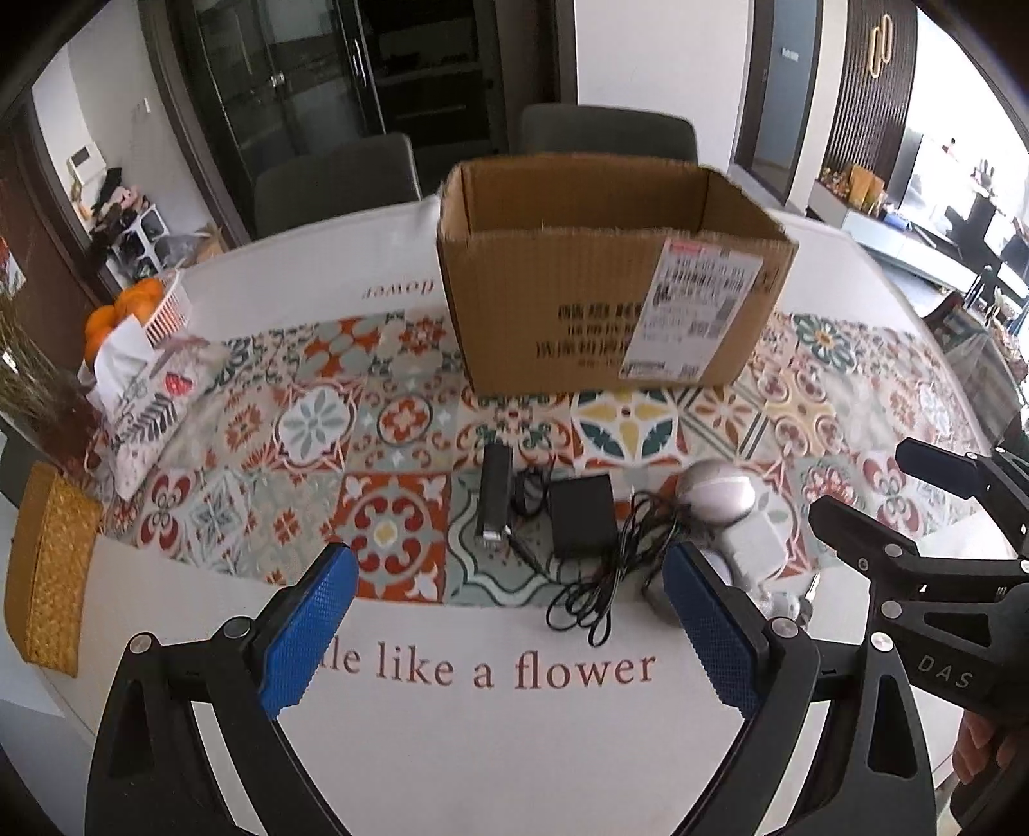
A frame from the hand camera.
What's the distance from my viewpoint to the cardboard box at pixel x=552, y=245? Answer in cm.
20.3 centimetres
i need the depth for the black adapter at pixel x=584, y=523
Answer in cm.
24.1 centimetres
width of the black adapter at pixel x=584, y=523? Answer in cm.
4.1 centimetres
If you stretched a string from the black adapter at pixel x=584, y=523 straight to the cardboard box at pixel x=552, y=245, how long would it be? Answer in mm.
168 millimetres
